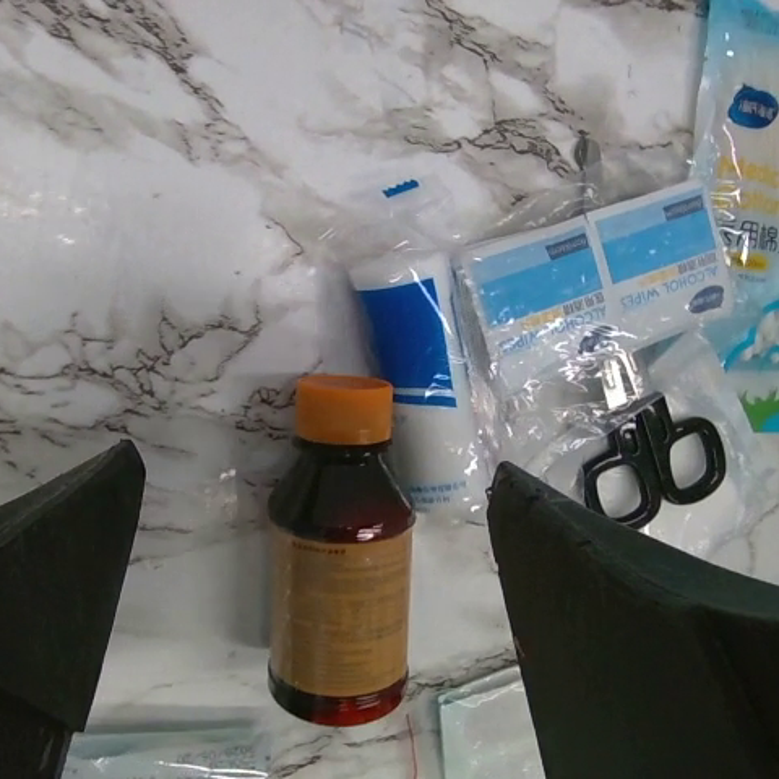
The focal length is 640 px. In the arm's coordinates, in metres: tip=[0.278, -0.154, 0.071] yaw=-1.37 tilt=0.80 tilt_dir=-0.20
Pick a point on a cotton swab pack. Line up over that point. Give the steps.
Cotton swab pack: pixel (773, 90)
Going straight down, the gripper lands at: (244, 430)
Offset right in the picture: about 0.208 m
Offset up in the picture: about 0.122 m
Picture right, in the arm's axes = (cos(yaw), sin(yaw)) = (cos(-1.37), sin(-1.37)) = (0.199, -0.980)
Picture up, in the arm's axes = (-sin(yaw), cos(yaw)) = (0.980, 0.199)
Move = offset right * picture right + offset up * picture up = 0.208 * (0.199, -0.980) + 0.122 * (0.980, 0.199) = (0.161, -0.180) m
Goal = tip + move = (0.278, -0.154) + (0.161, -0.180) = (0.439, -0.334) m
Length of the move = sqrt(0.161^2 + (-0.180)^2) = 0.241 m
Lined up to begin with (within 0.02 m)? 0.241 >= 0.02, so no
